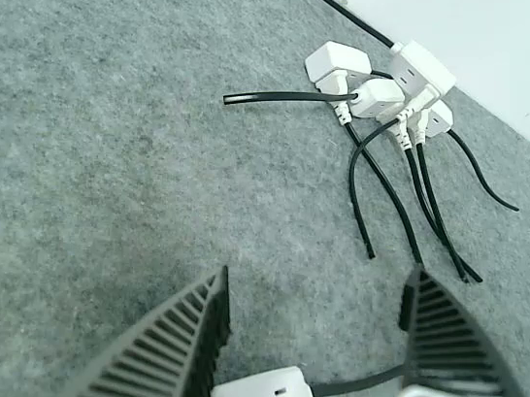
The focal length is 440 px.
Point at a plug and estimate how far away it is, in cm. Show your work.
Position in the image: (380, 98)
Edge pixels: (373, 116), (382, 79)
Size in the image = sqrt((382 - 373)^2 + (116 - 79)^2) = 38 px
Real size ≈ 3.1 cm
Depth = focal length * real size / size in the image = 440 * 3.1 / 38 = 35.9 cm
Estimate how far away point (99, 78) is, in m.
0.224
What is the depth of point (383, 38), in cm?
46.6
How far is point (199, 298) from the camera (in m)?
0.109
